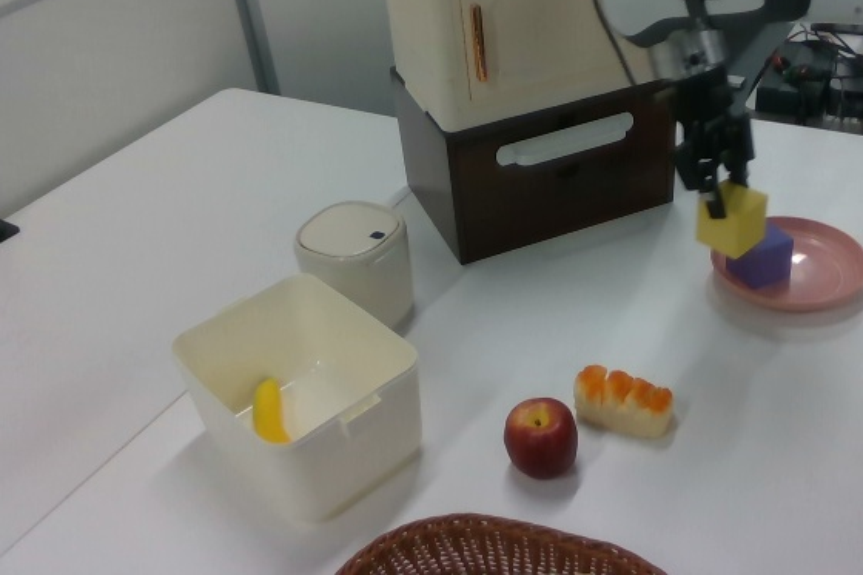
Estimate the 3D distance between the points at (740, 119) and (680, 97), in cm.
10.9
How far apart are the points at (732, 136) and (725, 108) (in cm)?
5.0
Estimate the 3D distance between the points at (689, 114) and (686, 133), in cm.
2.4
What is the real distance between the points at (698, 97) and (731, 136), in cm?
7.3
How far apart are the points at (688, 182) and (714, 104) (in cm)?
9.5
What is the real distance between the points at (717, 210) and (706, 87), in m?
0.15
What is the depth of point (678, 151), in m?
1.08
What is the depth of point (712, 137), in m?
1.09
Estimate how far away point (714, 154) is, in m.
1.09
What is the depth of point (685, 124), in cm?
109.2
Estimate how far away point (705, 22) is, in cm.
88.0
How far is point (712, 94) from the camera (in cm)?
107.2
